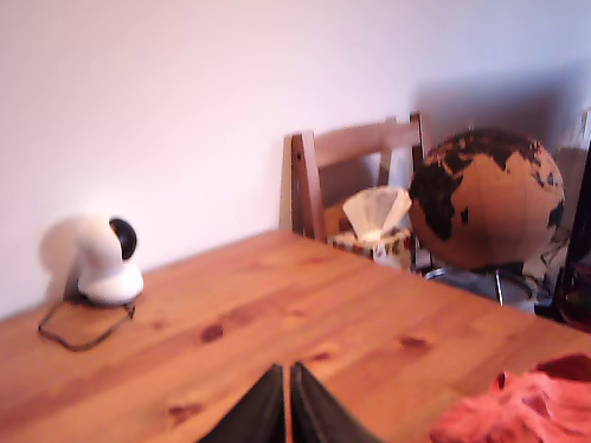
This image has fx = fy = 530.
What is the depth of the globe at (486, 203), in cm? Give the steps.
Actual span ≈ 24.9 cm
Opposite edges: (486, 128), (486, 269)
Span in the image = 269 - 128 = 141 px
Depth = focal length × actual span / span in the image = 530 × 24.9 / 141 = 93.6 cm
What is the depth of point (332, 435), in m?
0.093
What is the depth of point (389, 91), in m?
1.129
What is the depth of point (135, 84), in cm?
74.6
